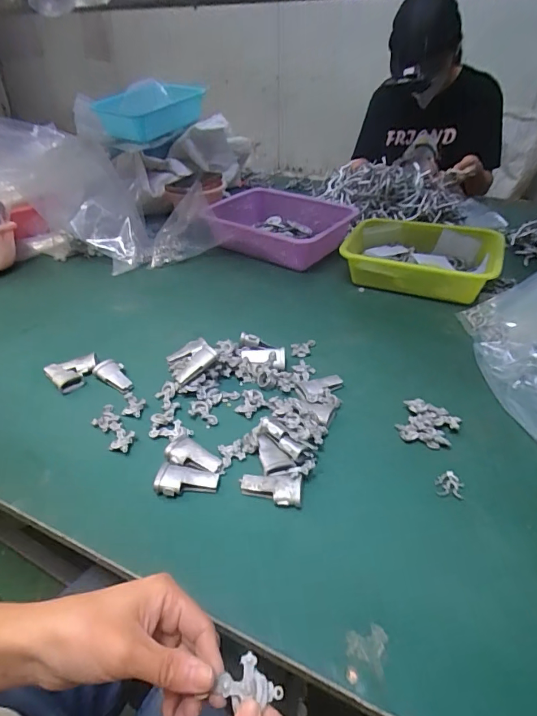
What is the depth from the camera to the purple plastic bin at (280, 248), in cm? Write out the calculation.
Opposite edges: (210, 206), (345, 237)
Physical span across the line of sight ≈ 30.8 cm
Span in pixels = sqrt((345 - 210)^2 + (237 - 206)^2) = 139 px
Focal length ≈ 430 px
Depth = focal length * physical span / span in pixels = 430 * 30.8 / 139 = 95.3 cm
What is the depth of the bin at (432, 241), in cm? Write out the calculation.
Opposite edges: (339, 252), (502, 268)
Physical span across the line of sight ≈ 30.3 cm
Span in pixels = sqrt((502 - 339)^2 + (268 - 252)^2) = 164 px
Depth = focal length * physical span / span in pixels = 430 * 30.3 / 164 = 79.4 cm
